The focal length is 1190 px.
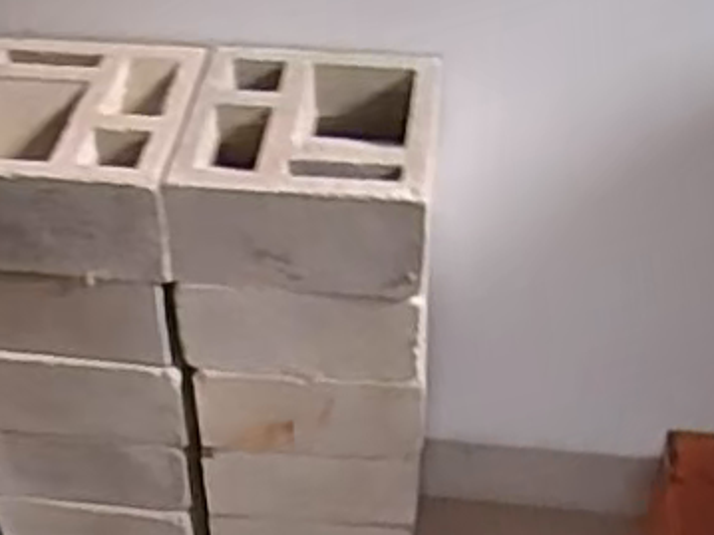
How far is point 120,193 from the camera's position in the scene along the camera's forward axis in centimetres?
86.4

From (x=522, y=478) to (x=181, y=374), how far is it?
1.590 ft

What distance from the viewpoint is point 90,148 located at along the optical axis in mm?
908

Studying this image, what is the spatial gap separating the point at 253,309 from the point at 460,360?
0.42m

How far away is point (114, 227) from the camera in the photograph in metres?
0.89

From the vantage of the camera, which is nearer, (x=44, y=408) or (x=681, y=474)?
(x=44, y=408)

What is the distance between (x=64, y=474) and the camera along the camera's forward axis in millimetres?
1078

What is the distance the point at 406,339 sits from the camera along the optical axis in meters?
0.94

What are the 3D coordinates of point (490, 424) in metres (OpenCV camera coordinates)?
(0.146, 0.173, 1.314)

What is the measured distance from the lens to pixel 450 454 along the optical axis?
132.4 centimetres

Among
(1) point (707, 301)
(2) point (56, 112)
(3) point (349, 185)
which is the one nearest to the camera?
(3) point (349, 185)

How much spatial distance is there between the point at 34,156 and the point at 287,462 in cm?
35.4

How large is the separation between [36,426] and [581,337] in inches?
22.47

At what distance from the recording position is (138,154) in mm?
890

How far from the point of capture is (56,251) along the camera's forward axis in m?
0.91

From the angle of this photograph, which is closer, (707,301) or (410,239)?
(410,239)

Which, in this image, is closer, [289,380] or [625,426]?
[289,380]

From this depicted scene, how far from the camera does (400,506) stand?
1.08m

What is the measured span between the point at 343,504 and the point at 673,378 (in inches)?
15.32

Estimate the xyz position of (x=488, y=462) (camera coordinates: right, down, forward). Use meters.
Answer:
(0.145, 0.216, 1.321)

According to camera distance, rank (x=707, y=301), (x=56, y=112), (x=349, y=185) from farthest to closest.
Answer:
(x=707, y=301) > (x=56, y=112) > (x=349, y=185)

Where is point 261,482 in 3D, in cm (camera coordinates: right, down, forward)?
(-8.6, 19.4, 107.2)

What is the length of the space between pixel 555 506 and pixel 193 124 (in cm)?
65.4
